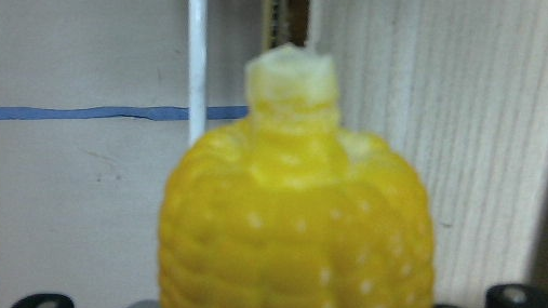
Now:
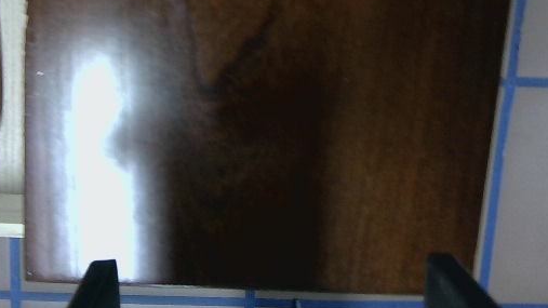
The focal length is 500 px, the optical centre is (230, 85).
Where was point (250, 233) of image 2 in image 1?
out of view
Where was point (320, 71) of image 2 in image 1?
out of view
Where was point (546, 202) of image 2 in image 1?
out of view
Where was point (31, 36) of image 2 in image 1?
out of view
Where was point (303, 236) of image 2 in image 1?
out of view
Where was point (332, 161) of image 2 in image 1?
out of view
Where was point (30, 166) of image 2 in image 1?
out of view
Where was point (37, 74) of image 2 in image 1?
out of view
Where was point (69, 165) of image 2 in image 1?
out of view
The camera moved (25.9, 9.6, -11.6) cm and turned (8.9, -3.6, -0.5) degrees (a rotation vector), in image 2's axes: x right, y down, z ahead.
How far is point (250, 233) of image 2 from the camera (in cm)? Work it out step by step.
Same point in image 1: out of view, so can't triangulate
Depth ≈ 29.7 cm
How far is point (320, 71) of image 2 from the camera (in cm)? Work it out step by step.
Same point in image 1: out of view, so can't triangulate
Depth ≈ 28.5 cm
